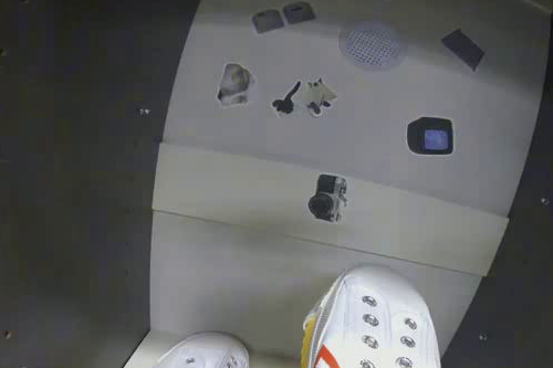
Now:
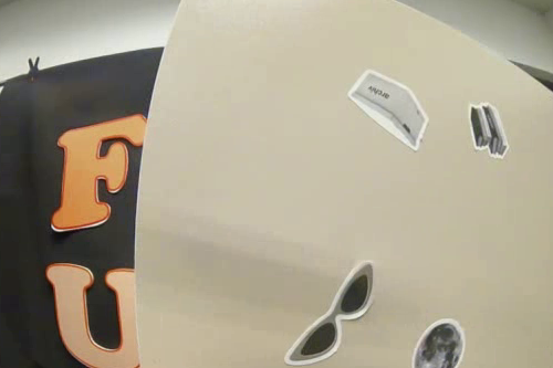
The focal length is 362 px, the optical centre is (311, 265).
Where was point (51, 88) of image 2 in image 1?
out of view
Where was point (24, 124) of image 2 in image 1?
out of view
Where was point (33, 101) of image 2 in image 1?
out of view
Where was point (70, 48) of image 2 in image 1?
out of view
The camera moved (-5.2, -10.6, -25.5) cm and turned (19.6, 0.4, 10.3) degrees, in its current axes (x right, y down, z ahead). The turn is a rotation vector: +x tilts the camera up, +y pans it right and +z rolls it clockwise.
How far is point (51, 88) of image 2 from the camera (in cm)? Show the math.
Same point in image 1: out of view, so can't triangulate
Estimated depth ≈ 63.6 cm
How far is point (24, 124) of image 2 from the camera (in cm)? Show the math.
Same point in image 1: out of view, so can't triangulate
Estimated depth ≈ 63.7 cm
